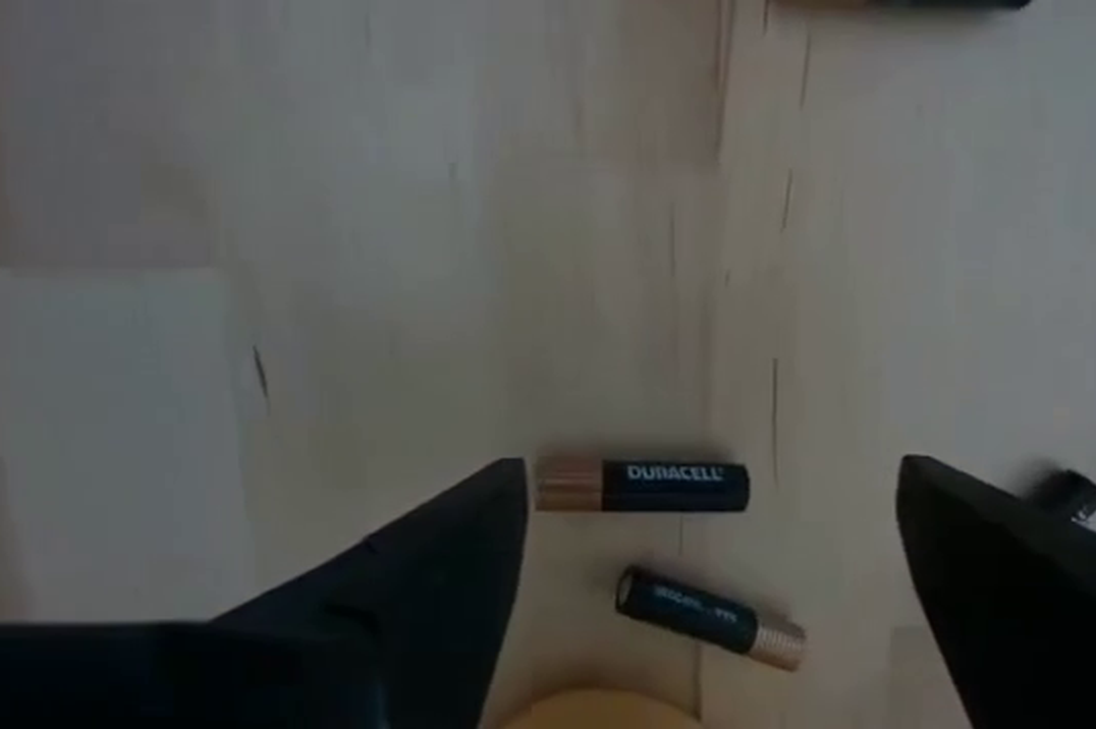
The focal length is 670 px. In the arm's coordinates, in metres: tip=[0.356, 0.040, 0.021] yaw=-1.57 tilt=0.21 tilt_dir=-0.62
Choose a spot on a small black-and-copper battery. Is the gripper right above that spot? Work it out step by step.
Small black-and-copper battery: pixel (659, 601)
Going straight down, the gripper lands at: (669, 434)
Gap right in the image ≈ -0.002 m
Gap up in the image ≈ -0.035 m
Image right, in the arm's axes = (cos(yaw), sin(yaw)) = (cos(-1.57), sin(-1.57)) = (0.001, -1.000)
Image up, in the arm's axes = (-sin(yaw), cos(yaw)) = (1.000, 0.001)
Move = gap right * image right + gap up * image up = -0.002 * (0.001, -1.000) + (-0.035) * (1.000, 0.001) = (-0.035, 0.002) m
New position = tip + move = (0.356, 0.040) + (-0.035, 0.002) = (0.321, 0.042) m
Distance to move = sqrt((-0.035)^2 + 0.002^2) = 0.035 m
Lined up (within 0.02 m)? 0.035 >= 0.02, so no
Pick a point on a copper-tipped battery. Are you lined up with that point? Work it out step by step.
Copper-tipped battery: pixel (585, 485)
Going straight down, the gripper lands at: (669, 434)
Gap right in the image ≈ -0.017 m
Gap up in the image ≈ -0.009 m
Image right, in the arm's axes = (cos(yaw), sin(yaw)) = (cos(-1.57), sin(-1.57)) = (0.001, -1.000)
Image up, in the arm's axes = (-sin(yaw), cos(yaw)) = (1.000, 0.001)
Move = gap right * image right + gap up * image up = -0.017 * (0.001, -1.000) + (-0.009) * (1.000, 0.001) = (-0.009, 0.017) m
New position = tip + move = (0.356, 0.040) + (-0.009, 0.017) = (0.347, 0.057) m
Distance to move = sqrt((-0.009)^2 + 0.017^2) = 0.019 m
Lined up (within 0.02 m)? 0.019 < 0.02, so yes
